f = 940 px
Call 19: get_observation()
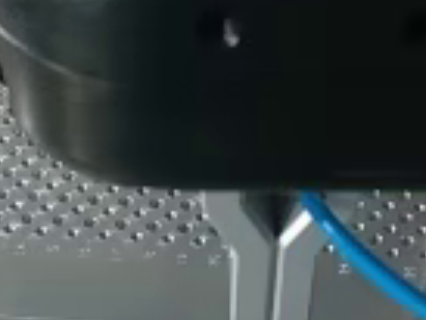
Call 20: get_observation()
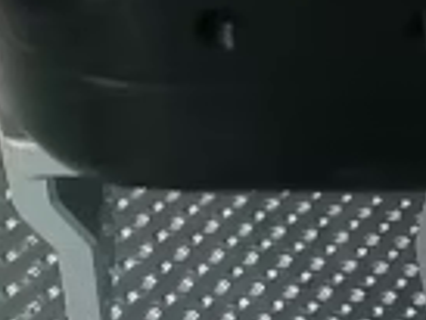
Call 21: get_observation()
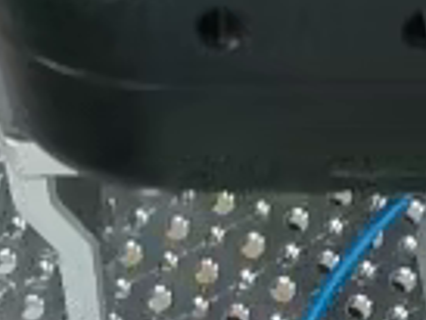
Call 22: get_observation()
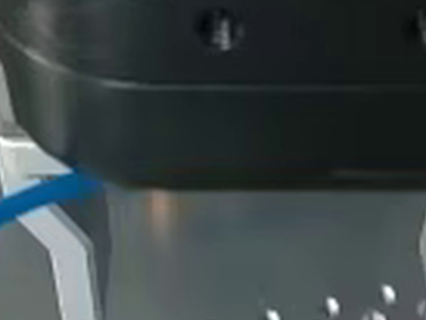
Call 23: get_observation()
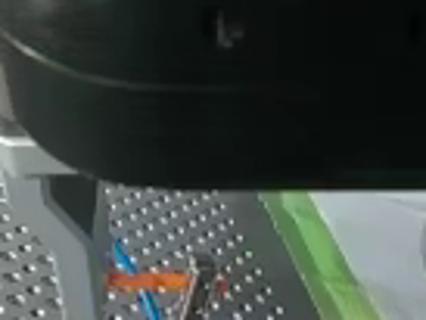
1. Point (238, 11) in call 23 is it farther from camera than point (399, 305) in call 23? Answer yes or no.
No.
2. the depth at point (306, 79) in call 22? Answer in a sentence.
The distance from the camera to point (306, 79) in call 22 comes out to 0.083 m.
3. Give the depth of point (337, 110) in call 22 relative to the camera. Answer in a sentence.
In camera coordinates, point (337, 110) in call 22 has a depth of 0.085 m.
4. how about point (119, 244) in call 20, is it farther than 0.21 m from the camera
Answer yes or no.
Yes.
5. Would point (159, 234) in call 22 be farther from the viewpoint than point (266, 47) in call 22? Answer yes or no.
Yes.
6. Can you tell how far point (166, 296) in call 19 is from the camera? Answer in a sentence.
The depth at point (166, 296) in call 19 is 0.554 m.
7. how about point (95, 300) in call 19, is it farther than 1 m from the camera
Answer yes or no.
No.
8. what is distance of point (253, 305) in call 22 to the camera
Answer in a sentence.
The photo places point (253, 305) in call 22 at a depth of 0.276 m.
